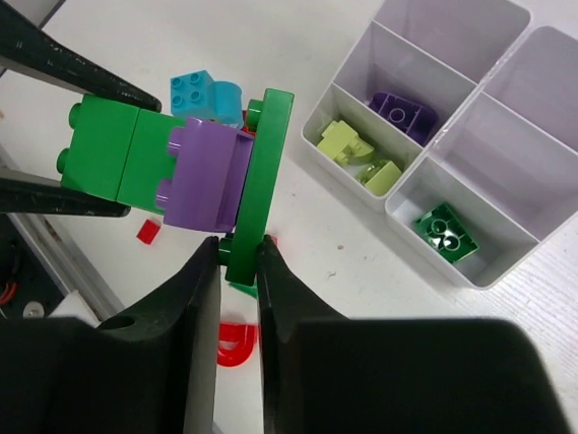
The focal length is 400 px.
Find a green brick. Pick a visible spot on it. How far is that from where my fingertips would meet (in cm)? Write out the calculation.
Where the fingertips would meet: pixel (240, 244), depth ≈ 14.9 cm
Green brick: pixel (149, 164), depth ≈ 13.1 cm
Forward = object depth − fingertip depth = 13.1 − 14.9 = -1.8 cm
Right of the fingertips ≈ -2.9 cm
Down from the fingertips ≈ -2.9 cm
Total distance = √(forward² + right² + down²) = √((-1.8)² + (-2.9)² + (-2.9)²) = 4.5 cm
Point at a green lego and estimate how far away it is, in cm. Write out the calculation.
Position in the image: (441, 228)
Edges: (429, 212), (461, 258)
Span in pixels = √((461 − 429)² + (258 − 212)²) = 56 px
True span ≈ 4.6 cm
Depth = focal length × true span / span in pixels = 400 × 4.6 / 56 = 32.9 cm
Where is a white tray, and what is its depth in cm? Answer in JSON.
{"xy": [498, 159], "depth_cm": 32.7}
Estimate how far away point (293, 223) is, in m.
0.406
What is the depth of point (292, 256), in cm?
39.9
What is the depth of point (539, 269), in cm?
33.2
